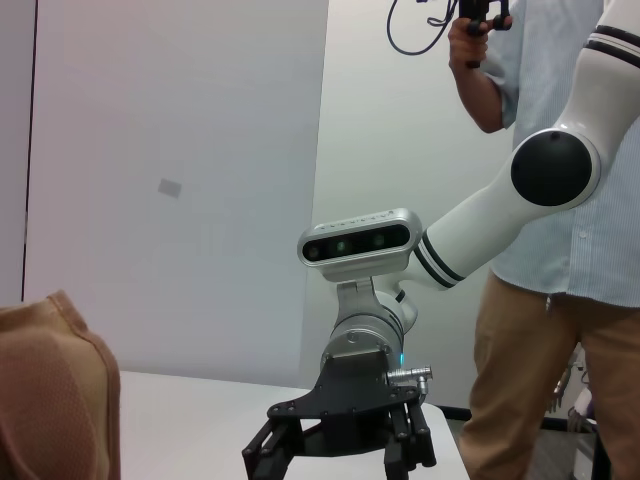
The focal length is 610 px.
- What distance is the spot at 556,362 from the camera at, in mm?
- 1168 mm
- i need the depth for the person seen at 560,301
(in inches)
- 43.7 in
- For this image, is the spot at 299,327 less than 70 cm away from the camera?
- no
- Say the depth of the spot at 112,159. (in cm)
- 86.6 cm
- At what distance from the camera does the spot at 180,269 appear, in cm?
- 89.0 cm
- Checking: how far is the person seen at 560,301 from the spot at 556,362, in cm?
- 13.6 cm
